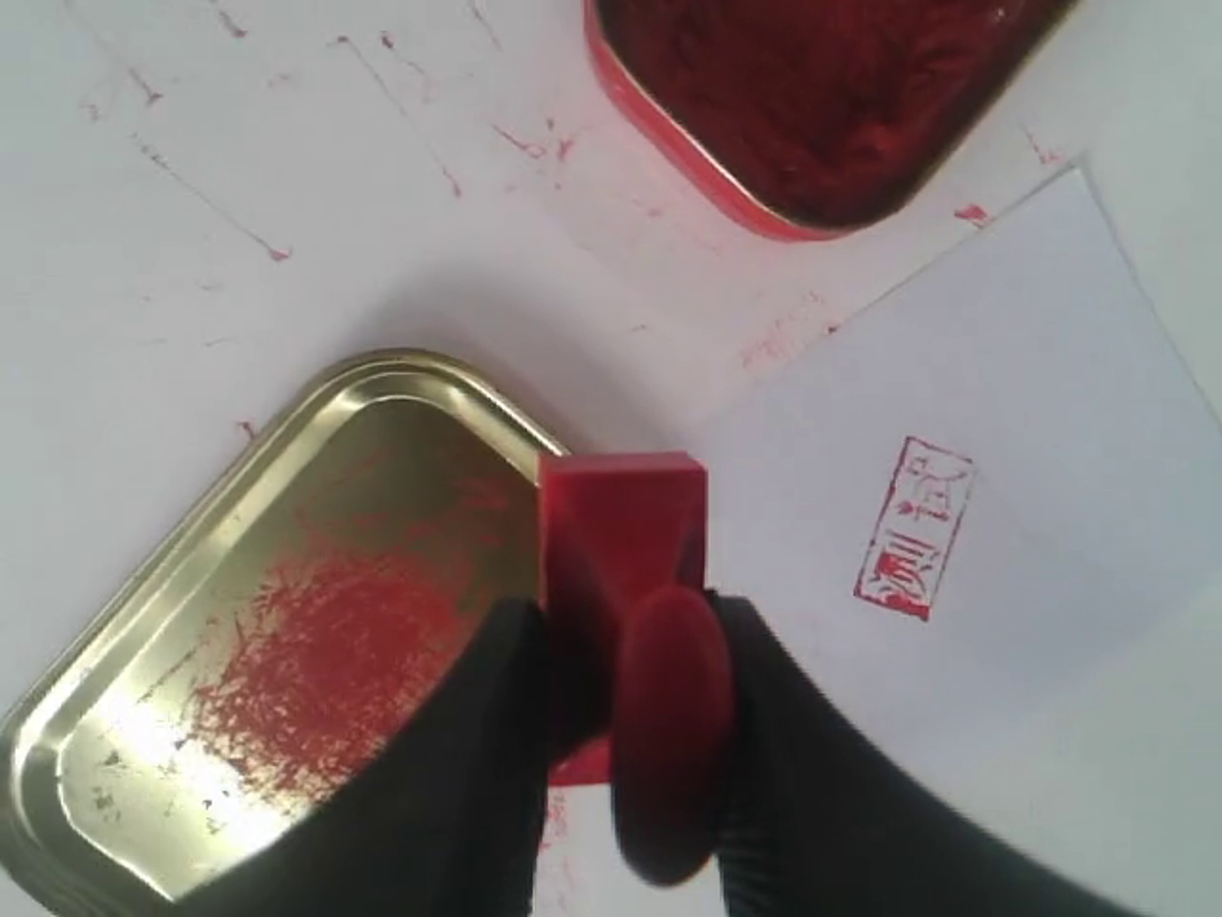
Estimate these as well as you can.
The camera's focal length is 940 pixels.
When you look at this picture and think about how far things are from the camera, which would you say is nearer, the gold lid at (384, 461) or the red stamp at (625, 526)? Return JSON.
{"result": "red stamp"}
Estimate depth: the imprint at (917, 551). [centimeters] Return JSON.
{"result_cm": 22.5}
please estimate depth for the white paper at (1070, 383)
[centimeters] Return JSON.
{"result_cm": 23.0}
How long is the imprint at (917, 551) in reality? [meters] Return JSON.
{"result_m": 0.040}
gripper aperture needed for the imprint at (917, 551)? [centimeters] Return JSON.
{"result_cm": 1.9}
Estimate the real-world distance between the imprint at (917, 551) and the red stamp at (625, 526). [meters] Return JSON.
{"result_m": 0.130}
